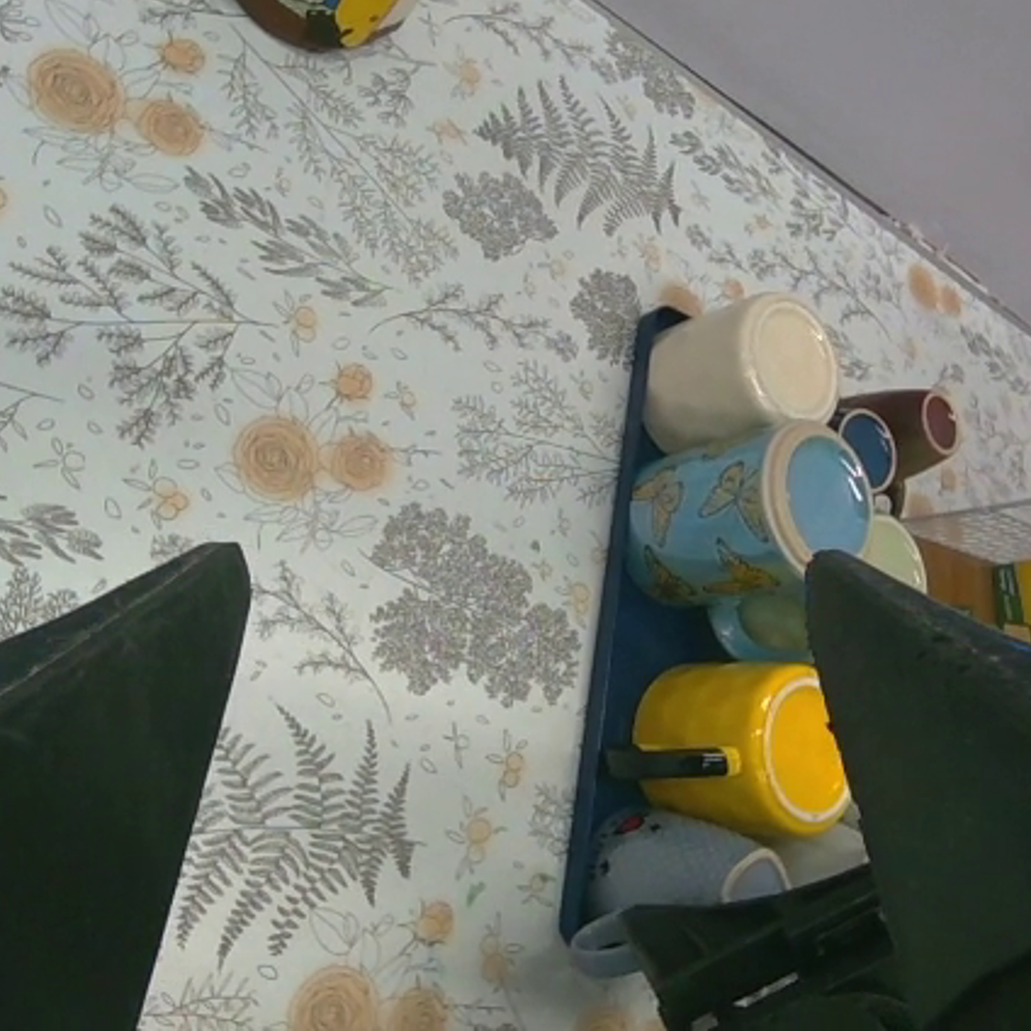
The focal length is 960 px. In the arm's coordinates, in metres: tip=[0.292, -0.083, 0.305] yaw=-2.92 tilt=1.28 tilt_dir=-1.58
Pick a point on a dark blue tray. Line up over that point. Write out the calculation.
Dark blue tray: pixel (609, 594)
Spot straight below the gripper: (87, 688)
Offset right in the picture ≈ 0.254 m
Offset up in the picture ≈ 0.063 m
Picture right, in the arm's axes = (cos(yaw), sin(yaw)) = (cos(-2.92), sin(-2.92)) = (-0.976, -0.220)
Picture up, in the arm's axes = (-sin(yaw), cos(yaw)) = (0.220, -0.976)
Move = offset right × picture right + offset up × picture up = 0.254 × (-0.976, -0.220) + 0.063 × (0.220, -0.976) = (-0.234, -0.117) m
Target = tip + move = (0.292, -0.083) + (-0.234, -0.117) = (0.058, -0.200) m
Distance to move = √((-0.234)² + (-0.117)²) = 0.262 m
Lined up to begin with (within 0.02 m)? 0.262 ≥ 0.02, so no
